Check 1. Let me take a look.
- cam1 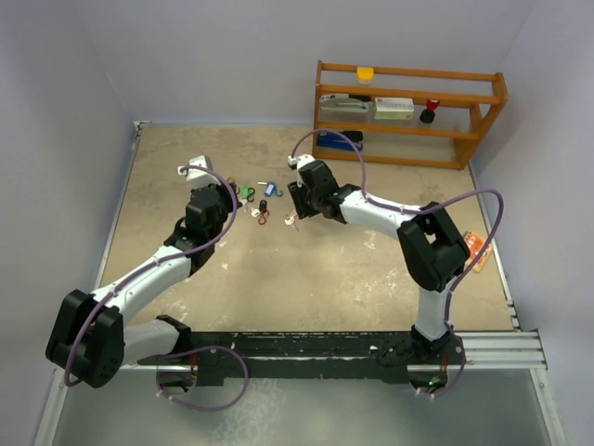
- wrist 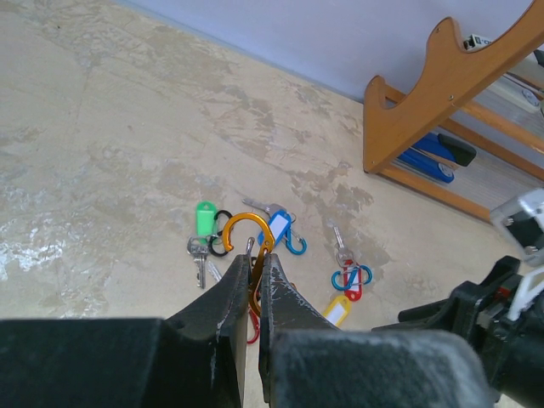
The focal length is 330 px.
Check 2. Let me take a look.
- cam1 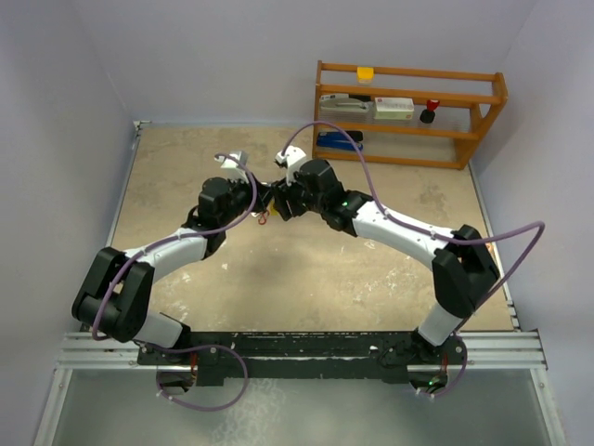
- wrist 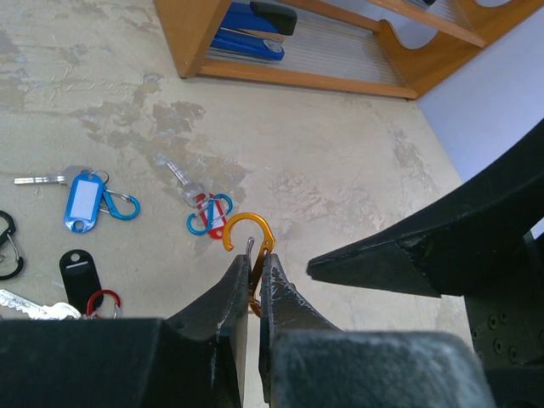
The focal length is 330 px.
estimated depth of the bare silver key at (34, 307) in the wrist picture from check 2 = 0.222 meters
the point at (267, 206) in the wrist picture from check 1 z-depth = 0.381 meters
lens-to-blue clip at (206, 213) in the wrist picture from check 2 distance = 0.321 meters
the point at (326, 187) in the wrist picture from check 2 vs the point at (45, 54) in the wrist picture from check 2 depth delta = 0.133 meters
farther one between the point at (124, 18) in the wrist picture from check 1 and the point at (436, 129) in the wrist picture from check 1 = The point at (436, 129) in the wrist picture from check 1
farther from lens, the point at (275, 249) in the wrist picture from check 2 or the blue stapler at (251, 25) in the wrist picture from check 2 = The blue stapler at (251, 25) in the wrist picture from check 2
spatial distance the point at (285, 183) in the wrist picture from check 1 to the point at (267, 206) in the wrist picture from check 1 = 0.046 meters
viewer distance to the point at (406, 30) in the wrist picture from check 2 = 0.653 meters
